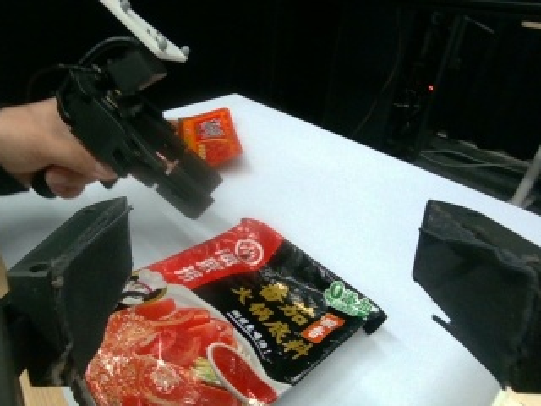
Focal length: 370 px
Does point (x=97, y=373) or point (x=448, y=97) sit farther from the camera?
Point (x=448, y=97).
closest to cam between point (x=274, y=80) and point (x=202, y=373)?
Point (x=202, y=373).
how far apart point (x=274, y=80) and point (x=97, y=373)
Approx. 62.3 inches.
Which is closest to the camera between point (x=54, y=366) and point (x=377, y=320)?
Point (x=54, y=366).
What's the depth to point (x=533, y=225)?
Approx. 17.4 inches.
